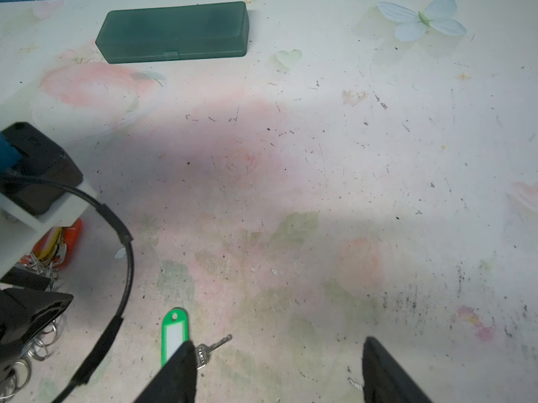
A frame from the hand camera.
How far apart are the fingertips and the green tag at (175,331)? Tell me briefly.

Roughly 6.1in.

Would you need to slide right to line up with the silver key?

No

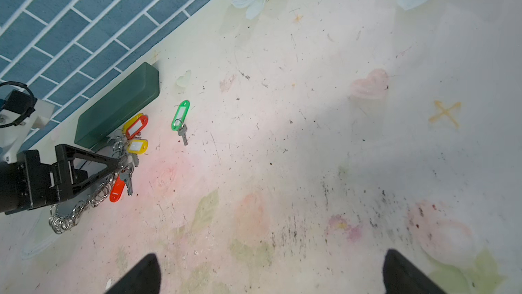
How far apart are the fingertips and the green tag? Tell me briefly.

Roughly 12.0in.

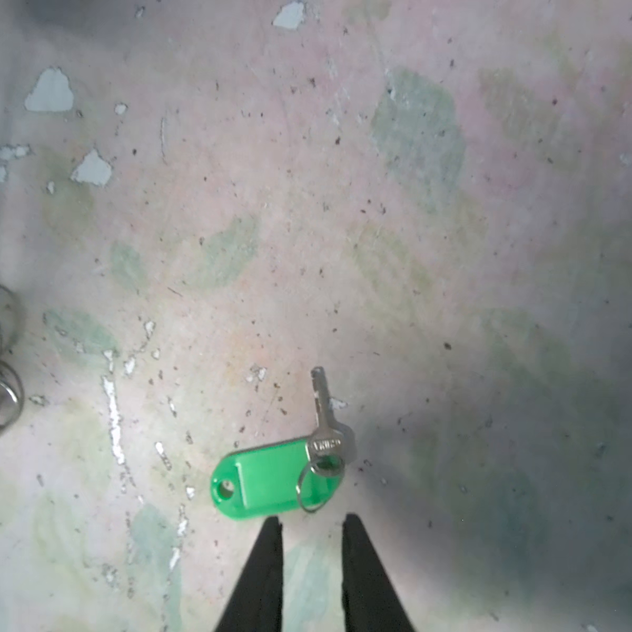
How far apart are the fingertips and the silver key? Tell me briefly.

Roughly 1.5in.

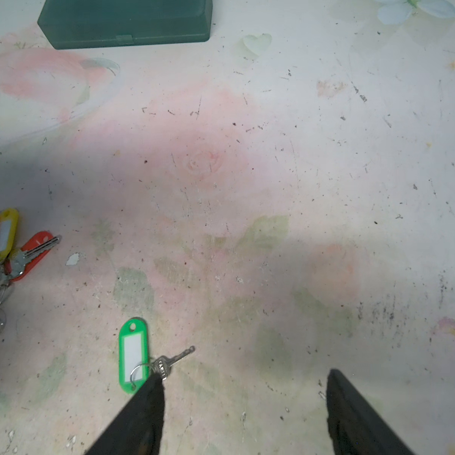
How far apart are the fingertips and the silver key at (163,364)? Tell me briefly.

Roughly 4.7in.

